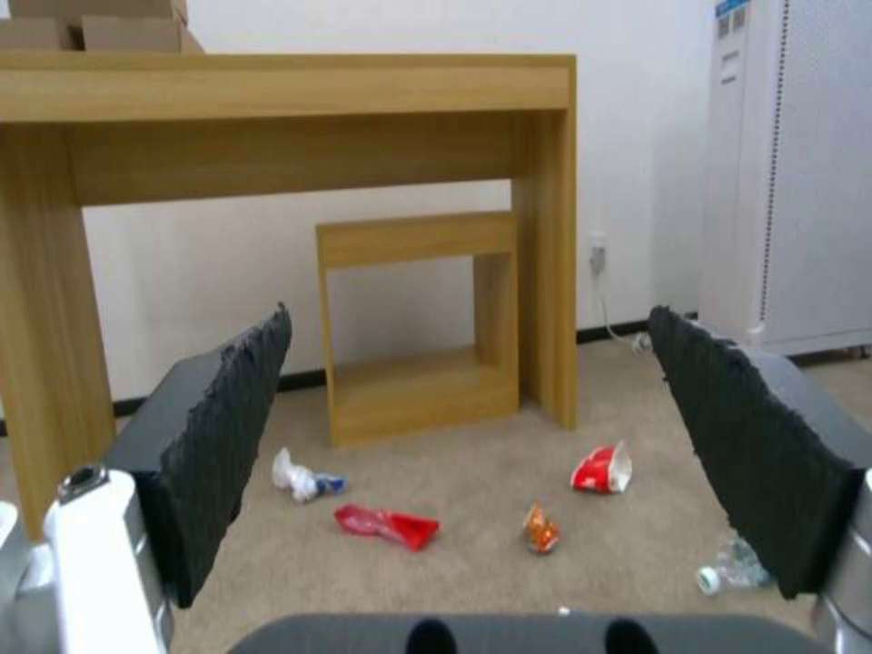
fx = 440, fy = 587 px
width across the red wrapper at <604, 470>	0.123 meters
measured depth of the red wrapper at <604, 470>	1.001 meters
